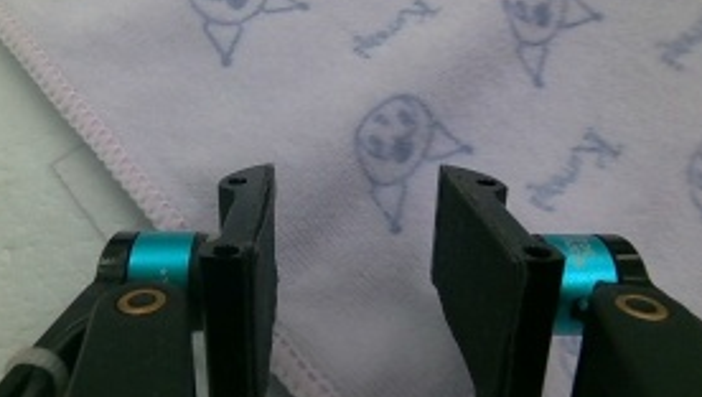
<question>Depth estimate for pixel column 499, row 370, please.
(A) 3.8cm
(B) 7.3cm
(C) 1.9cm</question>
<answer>B</answer>
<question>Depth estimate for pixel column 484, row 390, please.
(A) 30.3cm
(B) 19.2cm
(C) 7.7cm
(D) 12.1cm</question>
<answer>C</answer>
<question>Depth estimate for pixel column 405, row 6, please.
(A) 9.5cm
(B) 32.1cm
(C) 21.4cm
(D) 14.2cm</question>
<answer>D</answer>
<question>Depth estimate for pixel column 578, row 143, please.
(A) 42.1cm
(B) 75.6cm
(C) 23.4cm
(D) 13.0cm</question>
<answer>D</answer>
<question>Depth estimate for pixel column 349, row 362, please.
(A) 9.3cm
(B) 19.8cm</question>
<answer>A</answer>
